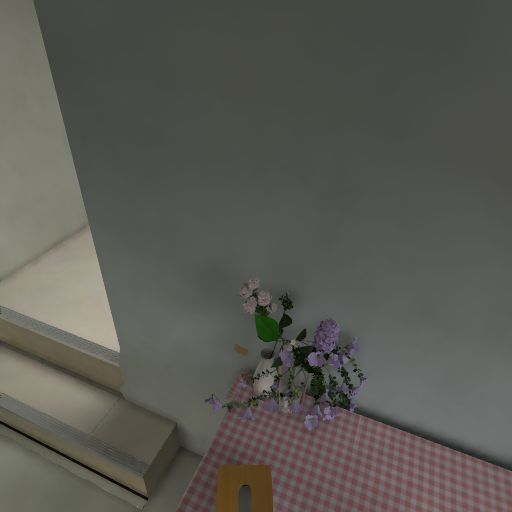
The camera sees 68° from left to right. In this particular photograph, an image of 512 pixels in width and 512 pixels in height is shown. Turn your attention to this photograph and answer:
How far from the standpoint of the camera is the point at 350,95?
70.7 cm

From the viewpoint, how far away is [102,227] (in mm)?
1180

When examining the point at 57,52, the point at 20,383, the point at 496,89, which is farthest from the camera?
the point at 20,383

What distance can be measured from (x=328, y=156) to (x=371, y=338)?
0.496m

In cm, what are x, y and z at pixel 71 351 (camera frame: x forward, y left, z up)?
(176.5, 85.7, -44.4)

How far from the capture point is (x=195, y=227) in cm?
103.0

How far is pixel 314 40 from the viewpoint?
682 mm

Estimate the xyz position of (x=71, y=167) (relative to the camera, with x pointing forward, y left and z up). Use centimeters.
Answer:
(230.3, 111.8, 53.6)

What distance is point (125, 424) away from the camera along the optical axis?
1.664 m

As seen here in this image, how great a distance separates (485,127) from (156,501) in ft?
5.812

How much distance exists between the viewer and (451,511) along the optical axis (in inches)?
36.88

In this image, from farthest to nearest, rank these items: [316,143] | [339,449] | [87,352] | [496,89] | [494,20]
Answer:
[87,352]
[339,449]
[316,143]
[496,89]
[494,20]

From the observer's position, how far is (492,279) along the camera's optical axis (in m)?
0.787

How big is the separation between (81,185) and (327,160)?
73.8 centimetres

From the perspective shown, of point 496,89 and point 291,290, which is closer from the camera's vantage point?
point 496,89

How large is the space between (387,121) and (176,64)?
1.486 ft

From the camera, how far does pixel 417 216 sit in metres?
0.778

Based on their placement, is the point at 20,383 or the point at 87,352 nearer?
the point at 87,352

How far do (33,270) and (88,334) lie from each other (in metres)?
0.664

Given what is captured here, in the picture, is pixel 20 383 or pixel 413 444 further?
pixel 20 383

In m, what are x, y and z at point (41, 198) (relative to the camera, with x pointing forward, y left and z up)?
(2.162, 1.220, 0.327)

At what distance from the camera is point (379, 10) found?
2.042 feet

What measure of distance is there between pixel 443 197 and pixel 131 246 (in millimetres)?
870
